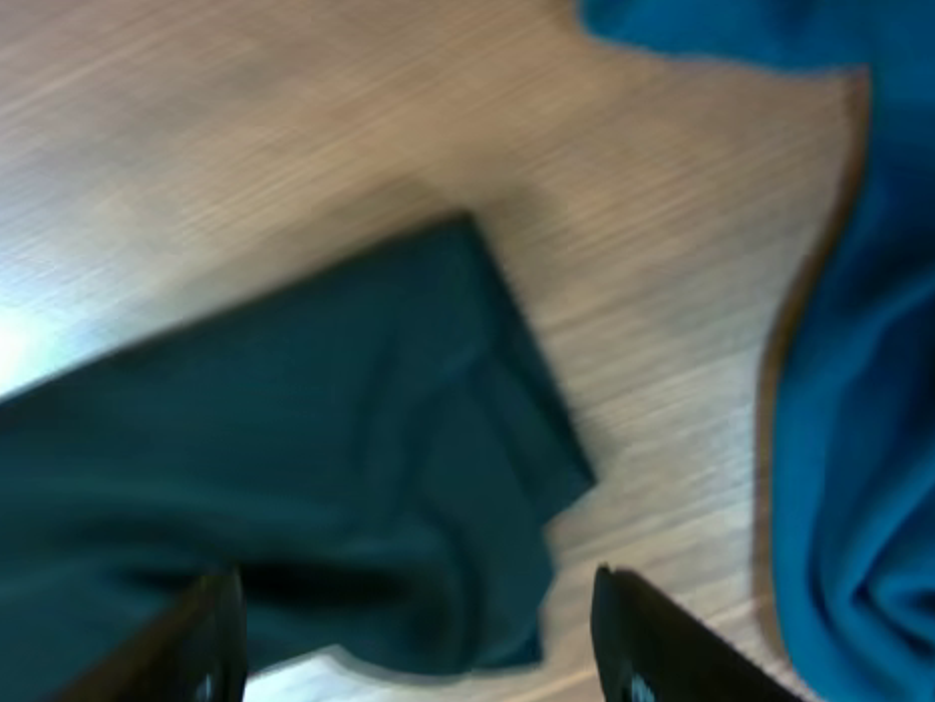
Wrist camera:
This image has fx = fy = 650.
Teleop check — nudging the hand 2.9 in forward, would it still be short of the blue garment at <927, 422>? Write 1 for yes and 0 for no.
1

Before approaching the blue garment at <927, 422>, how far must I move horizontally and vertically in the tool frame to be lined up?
5.8 in right, 1.0 in down

